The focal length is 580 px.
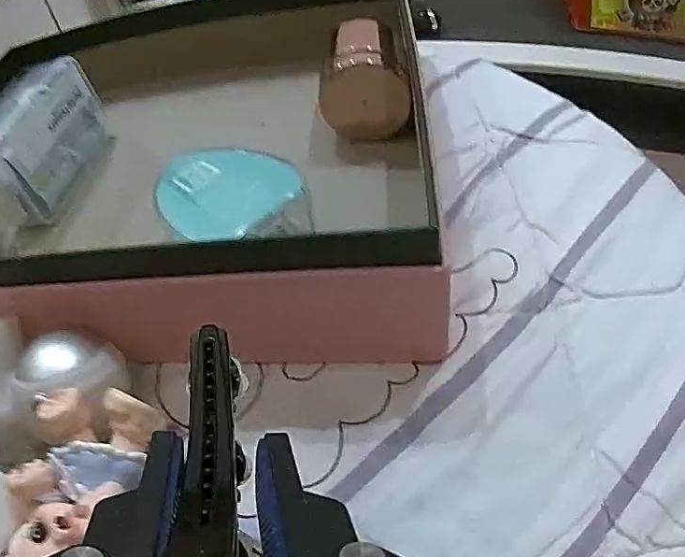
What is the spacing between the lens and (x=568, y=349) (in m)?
0.19

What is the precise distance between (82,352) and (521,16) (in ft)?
3.75

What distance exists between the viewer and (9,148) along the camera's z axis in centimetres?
24.9

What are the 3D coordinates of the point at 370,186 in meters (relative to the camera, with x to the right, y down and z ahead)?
(0.014, -0.042, 0.263)

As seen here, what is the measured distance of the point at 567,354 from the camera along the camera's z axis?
0.19 metres

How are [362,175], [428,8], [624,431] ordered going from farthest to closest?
1. [428,8]
2. [362,175]
3. [624,431]

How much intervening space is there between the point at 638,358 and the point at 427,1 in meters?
1.14

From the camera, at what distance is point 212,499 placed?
9.6 centimetres

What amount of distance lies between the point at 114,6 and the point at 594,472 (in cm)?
143.3

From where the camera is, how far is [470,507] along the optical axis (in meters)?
0.16

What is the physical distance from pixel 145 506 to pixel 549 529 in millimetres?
121

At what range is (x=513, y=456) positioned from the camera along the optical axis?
0.17 meters

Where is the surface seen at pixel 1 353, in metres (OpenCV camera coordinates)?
(-0.120, 0.026, 0.177)

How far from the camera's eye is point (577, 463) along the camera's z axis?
16.5 cm

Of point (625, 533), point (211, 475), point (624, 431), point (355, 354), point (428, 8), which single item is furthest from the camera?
point (428, 8)

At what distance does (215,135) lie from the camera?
12.22 inches

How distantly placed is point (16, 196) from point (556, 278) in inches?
10.19

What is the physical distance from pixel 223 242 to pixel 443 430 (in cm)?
9.1

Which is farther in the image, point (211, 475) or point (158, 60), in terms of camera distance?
point (158, 60)

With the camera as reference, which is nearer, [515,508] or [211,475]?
[211,475]

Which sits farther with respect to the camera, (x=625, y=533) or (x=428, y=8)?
(x=428, y=8)

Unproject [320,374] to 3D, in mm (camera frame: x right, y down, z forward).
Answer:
(-8, 34, 202)

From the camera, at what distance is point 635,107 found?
937 millimetres
